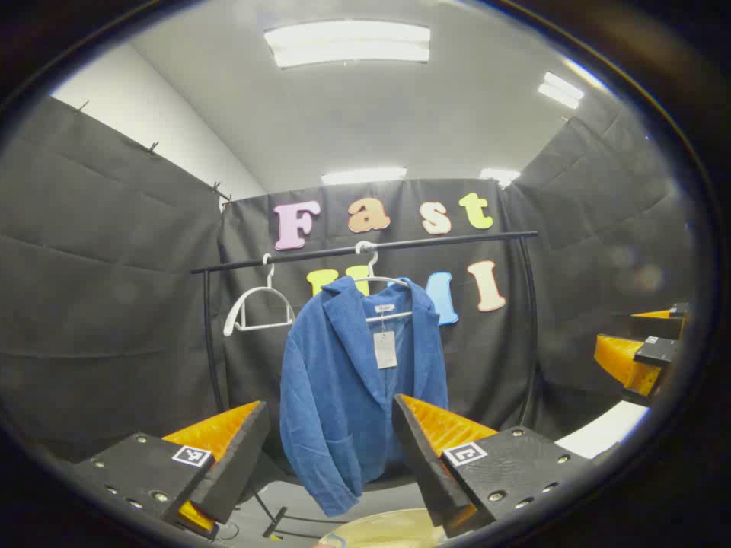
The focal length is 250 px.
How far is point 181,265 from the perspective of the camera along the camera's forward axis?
0.965 meters

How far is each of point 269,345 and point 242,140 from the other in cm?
230.9

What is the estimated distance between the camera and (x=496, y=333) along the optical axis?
3.469 ft

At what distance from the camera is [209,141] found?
150.1 cm

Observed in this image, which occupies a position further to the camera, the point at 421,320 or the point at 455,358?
the point at 455,358

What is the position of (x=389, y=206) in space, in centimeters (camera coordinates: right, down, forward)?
(14.7, -43.9, 135.4)

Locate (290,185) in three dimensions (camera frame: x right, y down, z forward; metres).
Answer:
(-0.957, -1.347, 2.920)

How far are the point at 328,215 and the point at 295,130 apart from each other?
59.63 inches

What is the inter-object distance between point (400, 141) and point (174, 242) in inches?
99.25

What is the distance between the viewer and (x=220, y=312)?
1153 mm

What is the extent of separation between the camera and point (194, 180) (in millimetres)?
1127

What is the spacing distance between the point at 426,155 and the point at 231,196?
228.9 cm

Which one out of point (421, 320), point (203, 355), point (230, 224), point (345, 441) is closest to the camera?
point (345, 441)

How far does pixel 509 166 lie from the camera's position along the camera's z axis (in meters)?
2.583

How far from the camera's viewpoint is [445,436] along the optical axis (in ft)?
0.291

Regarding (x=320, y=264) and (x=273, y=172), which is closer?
(x=320, y=264)

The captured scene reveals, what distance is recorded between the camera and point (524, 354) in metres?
0.977

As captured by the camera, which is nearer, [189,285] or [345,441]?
[345,441]

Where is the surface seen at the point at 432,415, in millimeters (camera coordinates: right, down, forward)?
(42, 90, 114)

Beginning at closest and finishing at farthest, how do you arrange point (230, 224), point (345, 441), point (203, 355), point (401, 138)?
1. point (345, 441)
2. point (203, 355)
3. point (230, 224)
4. point (401, 138)

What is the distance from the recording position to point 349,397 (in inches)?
17.51

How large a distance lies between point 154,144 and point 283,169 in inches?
76.54

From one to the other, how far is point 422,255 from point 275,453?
1.423 m
